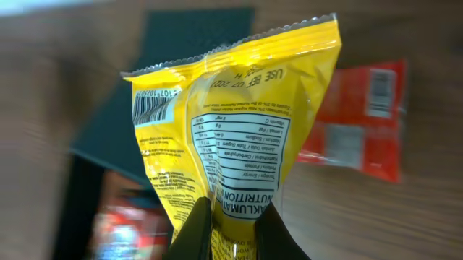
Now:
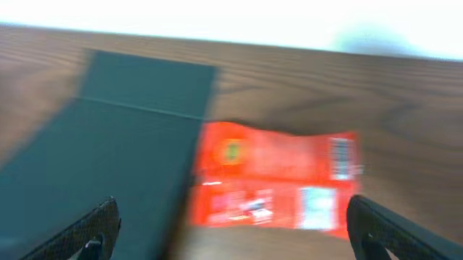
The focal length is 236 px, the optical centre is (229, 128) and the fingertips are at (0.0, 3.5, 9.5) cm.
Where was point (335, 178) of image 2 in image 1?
[371, 114]
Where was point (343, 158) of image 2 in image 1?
[383, 93]
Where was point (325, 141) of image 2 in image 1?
[367, 74]
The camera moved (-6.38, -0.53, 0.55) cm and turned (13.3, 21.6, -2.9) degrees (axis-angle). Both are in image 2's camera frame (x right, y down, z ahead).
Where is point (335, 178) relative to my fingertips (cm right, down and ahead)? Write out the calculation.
Match in image 1: (371, 114)
Lens distortion: small
Without the rotation = (371, 114) rotated by (-13.3, -21.6, 2.9) degrees = (268, 172)
Shift in x = 268 - 335 = -67 px
Pixels from centre = 268 - 229 = 39 px
Depth = (focal length * move right - pixels from centre * move ahead) / shift = (236 * (-6.38) - 39 * 0.55) / (-67) = (-1505.68 - 21.45) / (-67) = -1527.13 / (-67) = 22.8 cm
Right of the camera = (x - centre x) * depth / focal length = (335 - 229) * 22.8 / 236 = 10.2 cm
Down from the camera = (y - centre y) * depth / focal length = (178 - 128) * 22.8 / 236 = 4.8 cm
From the fingertips = (right, down, depth) - fingertips = (10.2, 4.8, 22.8) - (0.0, 3.5, 9.5) = (10.2, 1.3, 13.3) cm
Between the fingers? no
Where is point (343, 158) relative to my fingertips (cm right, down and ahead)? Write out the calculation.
Match in image 1: (383, 93)
Lens distortion: small
Without the rotation = (383, 93) rotated by (-13.3, -21.6, 2.9) degrees = (277, 154)
Shift in x = 277 - 343 = -66 px
Pixels from centre = 277 - 229 = 48 px
Depth = (focal length * move right - pixels from centre * move ahead) / shift = (236 * (-6.38) - 48 * 0.55) / (-66) = (-1505.68 - 26.4) / (-66) = -1532.08 / (-66) = 23.2 cm
Right of the camera = (x - centre x) * depth / focal length = (343 - 229) * 23.2 / 236 = 11.2 cm
Down from the camera = (y - centre y) * depth / focal length = (158 - 128) * 23.2 / 236 = 2.9 cm
From the fingertips = (right, down, depth) - fingertips = (11.2, 2.9, 23.2) - (0.0, 3.5, 9.5) = (11.2, -0.6, 13.7) cm
Between the fingers? no
